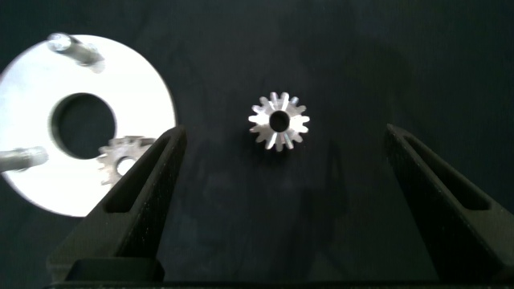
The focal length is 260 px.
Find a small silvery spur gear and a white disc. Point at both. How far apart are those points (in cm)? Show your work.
Small silvery spur gear: at (279, 120), depth ≈ 18.7 cm
White disc: at (43, 76), depth ≈ 19.5 cm
Gap across the image ≈ 18.0 cm
Depth gap = 19.5 - 18.7 = 0.8 cm
Total distance = sqrt(gap across the image^2 + depth gap^2) = sqrt(18.0^2 + 0.8^2) = 18.0 cm
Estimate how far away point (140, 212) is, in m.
0.077
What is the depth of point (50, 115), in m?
0.197
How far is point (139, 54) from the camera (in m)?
0.198
